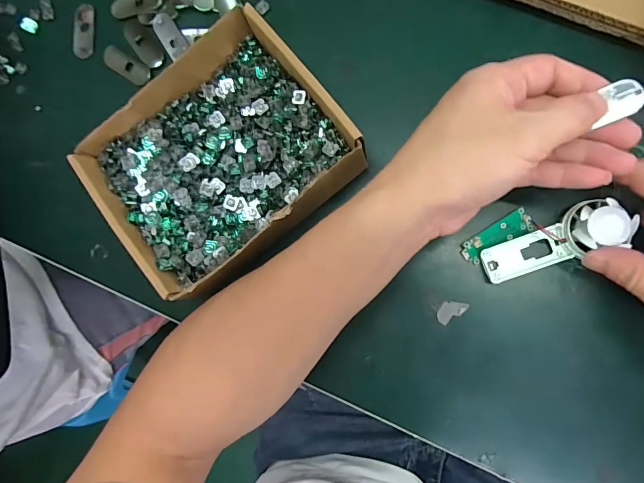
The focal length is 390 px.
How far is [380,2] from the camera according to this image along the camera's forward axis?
1.035 ft

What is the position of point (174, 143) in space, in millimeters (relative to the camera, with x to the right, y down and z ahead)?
(-108, -73, 300)

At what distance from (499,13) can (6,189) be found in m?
0.43

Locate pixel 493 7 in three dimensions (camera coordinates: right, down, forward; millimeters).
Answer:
(129, -176, 285)

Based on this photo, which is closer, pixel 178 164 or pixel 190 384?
pixel 190 384

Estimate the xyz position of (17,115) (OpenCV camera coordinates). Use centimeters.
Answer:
(-27.3, -11.4, 37.5)

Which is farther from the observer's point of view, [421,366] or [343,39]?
[343,39]

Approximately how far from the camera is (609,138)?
8.00 inches

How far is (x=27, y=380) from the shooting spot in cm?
49.3

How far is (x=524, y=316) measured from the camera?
0.900ft

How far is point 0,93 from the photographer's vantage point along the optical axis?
373 millimetres

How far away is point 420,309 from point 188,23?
0.30m

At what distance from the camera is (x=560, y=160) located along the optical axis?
21.2 cm

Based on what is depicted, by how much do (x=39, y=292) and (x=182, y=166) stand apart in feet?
1.19

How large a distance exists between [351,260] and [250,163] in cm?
12.9

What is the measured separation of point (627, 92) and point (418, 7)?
176 mm

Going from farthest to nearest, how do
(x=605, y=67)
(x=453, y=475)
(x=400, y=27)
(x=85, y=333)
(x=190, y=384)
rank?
(x=85, y=333), (x=453, y=475), (x=400, y=27), (x=605, y=67), (x=190, y=384)

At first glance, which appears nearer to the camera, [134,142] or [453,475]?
[134,142]

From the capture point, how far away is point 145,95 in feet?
0.95

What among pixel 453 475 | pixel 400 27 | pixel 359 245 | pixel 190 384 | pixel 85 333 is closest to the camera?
pixel 359 245

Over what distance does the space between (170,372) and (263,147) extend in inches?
6.40

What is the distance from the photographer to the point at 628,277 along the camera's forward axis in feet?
0.70

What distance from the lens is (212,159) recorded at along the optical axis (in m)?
0.30
